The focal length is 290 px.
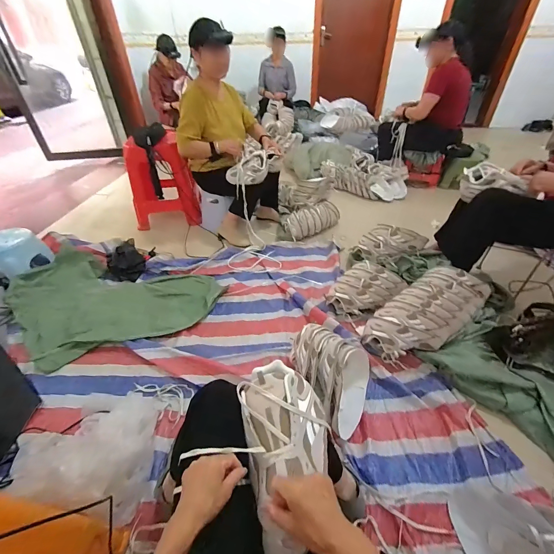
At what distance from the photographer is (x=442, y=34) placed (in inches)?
66.82

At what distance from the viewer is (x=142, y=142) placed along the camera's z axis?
1.466 m

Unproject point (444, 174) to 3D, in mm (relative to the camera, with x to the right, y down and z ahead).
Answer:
(1213, -744, 2083)

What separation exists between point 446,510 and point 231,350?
745 millimetres

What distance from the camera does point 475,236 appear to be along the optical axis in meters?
1.162

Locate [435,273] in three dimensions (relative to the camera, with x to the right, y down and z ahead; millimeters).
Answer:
(632, -13, 1142)

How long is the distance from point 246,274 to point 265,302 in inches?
8.19

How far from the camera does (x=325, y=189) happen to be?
1.699 metres

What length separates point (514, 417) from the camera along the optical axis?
838 mm

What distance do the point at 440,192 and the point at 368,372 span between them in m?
1.724

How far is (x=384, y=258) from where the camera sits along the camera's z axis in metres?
1.333

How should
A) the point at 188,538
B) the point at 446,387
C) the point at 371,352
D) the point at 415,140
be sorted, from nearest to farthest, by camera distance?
the point at 188,538 → the point at 446,387 → the point at 371,352 → the point at 415,140

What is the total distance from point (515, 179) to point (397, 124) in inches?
47.81

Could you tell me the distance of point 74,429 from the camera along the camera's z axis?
83.5cm

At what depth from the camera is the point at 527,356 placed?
983 millimetres

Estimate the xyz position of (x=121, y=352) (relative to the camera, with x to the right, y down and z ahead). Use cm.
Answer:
(-57.1, 27.9, 105.5)

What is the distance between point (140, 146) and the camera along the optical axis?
1455 mm

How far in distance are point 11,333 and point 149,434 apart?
2.563 feet

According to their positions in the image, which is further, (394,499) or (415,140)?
(415,140)

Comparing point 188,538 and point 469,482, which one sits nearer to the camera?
point 188,538

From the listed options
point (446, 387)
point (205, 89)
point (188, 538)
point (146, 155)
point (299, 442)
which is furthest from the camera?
point (146, 155)

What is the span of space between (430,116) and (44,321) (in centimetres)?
241.1

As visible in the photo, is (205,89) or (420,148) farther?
(420,148)
